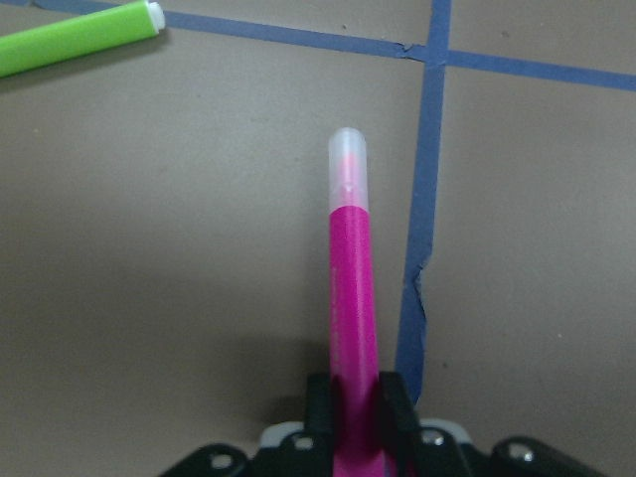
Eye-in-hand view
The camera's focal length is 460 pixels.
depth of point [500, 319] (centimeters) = 17.1
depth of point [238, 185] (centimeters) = 19.2
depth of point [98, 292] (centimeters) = 17.4
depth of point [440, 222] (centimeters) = 18.6
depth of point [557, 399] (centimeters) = 16.0
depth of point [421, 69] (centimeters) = 21.7
